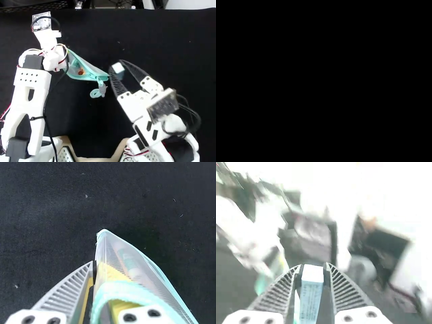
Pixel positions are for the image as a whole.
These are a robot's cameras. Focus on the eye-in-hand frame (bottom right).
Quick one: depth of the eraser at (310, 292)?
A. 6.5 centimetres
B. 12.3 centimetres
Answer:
B
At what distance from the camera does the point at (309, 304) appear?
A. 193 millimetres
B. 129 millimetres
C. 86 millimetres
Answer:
B
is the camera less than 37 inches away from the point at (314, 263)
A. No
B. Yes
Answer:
B
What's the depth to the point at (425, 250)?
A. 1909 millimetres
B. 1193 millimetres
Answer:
B
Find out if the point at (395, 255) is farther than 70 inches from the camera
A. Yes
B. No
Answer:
B
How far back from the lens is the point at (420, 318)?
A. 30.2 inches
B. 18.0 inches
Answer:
B
